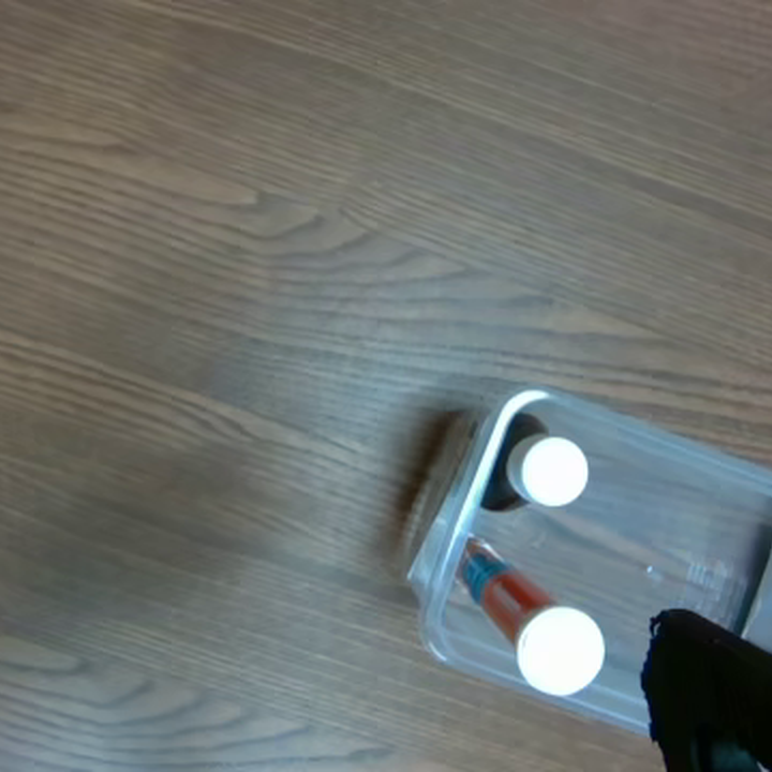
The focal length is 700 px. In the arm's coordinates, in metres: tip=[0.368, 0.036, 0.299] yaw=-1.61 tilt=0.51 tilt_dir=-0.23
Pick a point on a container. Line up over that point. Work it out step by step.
Container: at (659, 543)
Where the gripper would land: (252, 467)
Offset right in the image ≈ 0.247 m
Offset up in the image ≈ -0.044 m
Image right, in the arm's axes = (cos(yaw), sin(yaw)) = (cos(-1.61), sin(-1.61)) = (-0.039, -0.999)
Image up, in the arm's axes = (-sin(yaw), cos(yaw)) = (0.999, -0.039)
Move = offset right · image right + offset up · image up = 0.247 · (-0.039, -0.999) + (-0.044) · (0.999, -0.039) = (-0.054, -0.245) m
New position = tip + move = (0.368, 0.036) + (-0.054, -0.245) = (0.314, -0.209) m
Length of the move = √((-0.054)² + (-0.245)²) = 0.251 m
Lined up before moving (within 0.02 m)? 0.251 ≥ 0.02, so no
